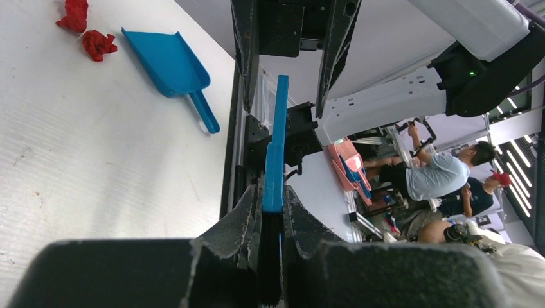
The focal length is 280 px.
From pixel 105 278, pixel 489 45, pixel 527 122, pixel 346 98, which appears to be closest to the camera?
pixel 105 278

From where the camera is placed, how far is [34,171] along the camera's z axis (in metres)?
0.236

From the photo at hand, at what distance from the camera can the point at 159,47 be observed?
426mm

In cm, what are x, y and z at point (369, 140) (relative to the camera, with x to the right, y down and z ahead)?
(86.9, -17.4, 272.9)

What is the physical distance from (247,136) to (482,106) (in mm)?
381

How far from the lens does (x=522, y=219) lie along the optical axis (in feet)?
12.220

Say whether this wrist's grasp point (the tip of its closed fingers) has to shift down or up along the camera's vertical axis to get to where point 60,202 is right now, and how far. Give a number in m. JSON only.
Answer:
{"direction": "down", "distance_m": 0.021}

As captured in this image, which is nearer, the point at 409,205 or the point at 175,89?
the point at 175,89

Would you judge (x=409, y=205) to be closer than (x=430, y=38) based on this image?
No

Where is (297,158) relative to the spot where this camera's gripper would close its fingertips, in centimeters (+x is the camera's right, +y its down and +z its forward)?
(2.8, -1.8, 30.7)

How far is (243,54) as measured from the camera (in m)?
0.208

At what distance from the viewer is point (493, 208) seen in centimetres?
321.4

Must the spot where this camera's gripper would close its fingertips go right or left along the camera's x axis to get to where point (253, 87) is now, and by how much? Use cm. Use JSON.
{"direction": "left", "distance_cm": 2.0}

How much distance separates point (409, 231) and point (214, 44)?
3.111 meters

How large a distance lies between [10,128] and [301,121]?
0.351m

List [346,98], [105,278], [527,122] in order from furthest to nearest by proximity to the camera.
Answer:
[527,122], [346,98], [105,278]

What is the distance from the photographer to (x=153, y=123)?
0.367m

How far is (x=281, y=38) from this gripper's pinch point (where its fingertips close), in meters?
0.164

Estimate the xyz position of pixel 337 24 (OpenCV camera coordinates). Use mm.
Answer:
(41, -98, 202)

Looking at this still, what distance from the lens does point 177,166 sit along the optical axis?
375 millimetres

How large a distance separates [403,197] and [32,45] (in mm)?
2703

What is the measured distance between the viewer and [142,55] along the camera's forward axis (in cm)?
37.2

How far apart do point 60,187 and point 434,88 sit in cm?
46.5

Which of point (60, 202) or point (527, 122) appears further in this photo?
point (527, 122)

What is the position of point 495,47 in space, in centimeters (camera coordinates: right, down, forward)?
(26.4, -13.7, 34.2)

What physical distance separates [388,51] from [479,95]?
354 millimetres

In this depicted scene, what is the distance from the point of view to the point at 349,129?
0.450 metres
